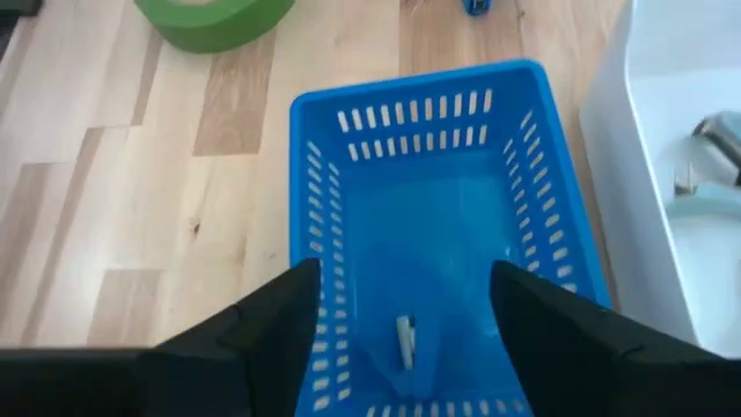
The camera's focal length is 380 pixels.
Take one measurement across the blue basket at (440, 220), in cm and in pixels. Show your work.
Actual size ≈ 11.2 cm
Edges: (289, 247), (592, 236)
Size in the image = √((592 - 289)² + (247 - 236)²) = 303 px
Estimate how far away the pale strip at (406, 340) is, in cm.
16.5
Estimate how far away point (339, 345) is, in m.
0.170
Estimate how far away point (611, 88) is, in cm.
16.3
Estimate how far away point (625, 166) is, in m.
0.157
